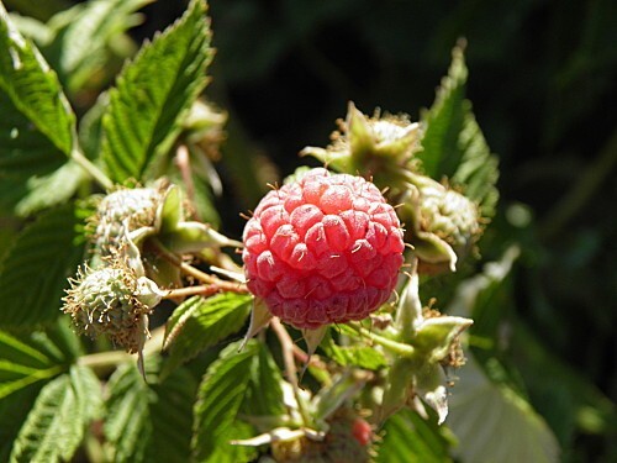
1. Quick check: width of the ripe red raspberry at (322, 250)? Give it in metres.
0.02 m.
